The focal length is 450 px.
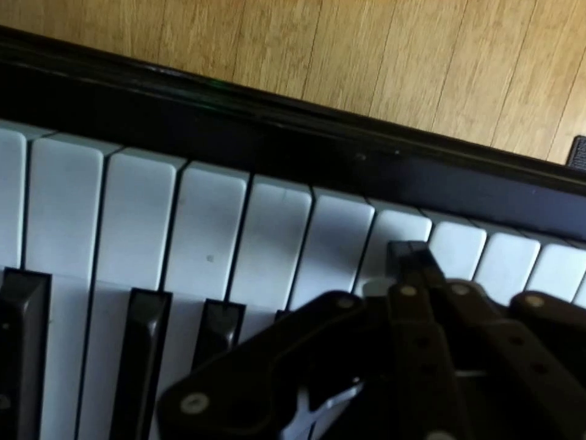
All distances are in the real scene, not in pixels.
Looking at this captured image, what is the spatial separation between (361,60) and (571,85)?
1.397 ft

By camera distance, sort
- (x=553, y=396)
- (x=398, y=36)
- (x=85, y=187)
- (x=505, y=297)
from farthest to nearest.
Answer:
(x=398, y=36) > (x=505, y=297) > (x=85, y=187) > (x=553, y=396)

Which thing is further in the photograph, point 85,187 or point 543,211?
point 543,211

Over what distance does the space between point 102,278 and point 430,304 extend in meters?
0.115

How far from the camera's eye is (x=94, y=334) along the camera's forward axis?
0.172m

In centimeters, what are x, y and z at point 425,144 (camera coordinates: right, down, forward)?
(5.7, -3.3, 19.1)

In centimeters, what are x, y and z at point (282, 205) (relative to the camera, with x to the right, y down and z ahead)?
(-0.4, -0.5, 16.0)

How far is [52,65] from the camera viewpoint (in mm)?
167

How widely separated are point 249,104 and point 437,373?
0.130m

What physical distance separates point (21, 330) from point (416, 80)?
0.817m

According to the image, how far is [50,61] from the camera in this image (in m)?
0.170

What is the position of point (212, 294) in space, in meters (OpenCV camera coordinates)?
(-0.030, 0.028, 0.168)

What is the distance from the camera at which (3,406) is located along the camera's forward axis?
16.6 centimetres

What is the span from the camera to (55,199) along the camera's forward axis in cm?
15.7

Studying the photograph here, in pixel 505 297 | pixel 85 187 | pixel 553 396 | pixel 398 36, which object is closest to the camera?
pixel 553 396

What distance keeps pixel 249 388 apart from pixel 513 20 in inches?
36.84

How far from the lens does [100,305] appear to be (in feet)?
0.551

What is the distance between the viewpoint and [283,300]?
0.171 m

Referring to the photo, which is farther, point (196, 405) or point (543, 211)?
point (543, 211)

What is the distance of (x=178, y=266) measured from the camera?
0.165 meters

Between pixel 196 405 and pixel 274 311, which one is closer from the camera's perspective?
pixel 196 405

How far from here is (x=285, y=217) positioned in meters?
0.161

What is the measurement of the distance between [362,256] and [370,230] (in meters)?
0.011
